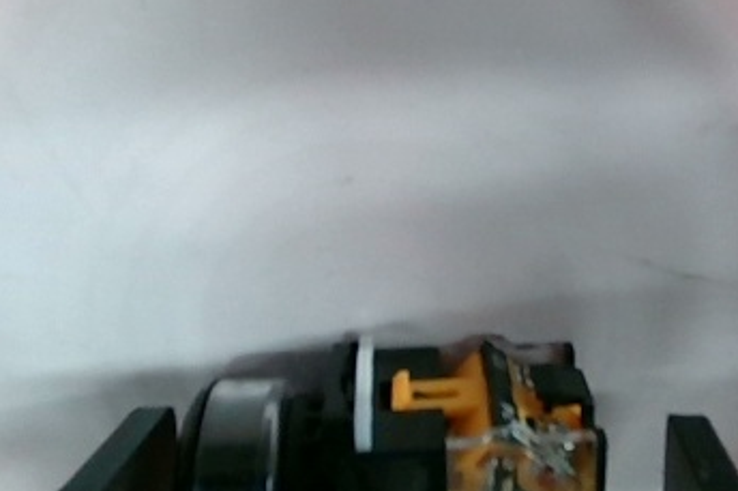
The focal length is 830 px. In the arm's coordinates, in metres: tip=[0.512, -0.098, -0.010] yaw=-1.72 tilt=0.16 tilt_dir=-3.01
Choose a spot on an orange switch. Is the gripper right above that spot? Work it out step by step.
Orange switch: pixel (415, 483)
Spot straight below the gripper: (429, 434)
Error right in the picture ~ -0.001 m
Error up in the picture ~ 0.016 m (measured in the arm's xy plane; from this camera angle, the point appears below the landing spot)
Picture right, in the arm's axes = (cos(yaw), sin(yaw)) = (cos(-1.72), sin(-1.72)) = (-0.149, -0.989)
Picture up, in the arm's axes = (-sin(yaw), cos(yaw)) = (0.989, -0.149)
Move = error right * picture right + error up * picture up = -0.001 * (-0.149, -0.989) + 0.016 * (0.989, -0.149) = (0.016, -0.001) m
New position = tip + move = (0.512, -0.098) + (0.016, -0.001) = (0.528, -0.099) m
Distance to move = sqrt(0.016**2 + (-0.001)**2) = 0.016 m
Lined up (within 0.02 m)? 0.016 < 0.02, so yes
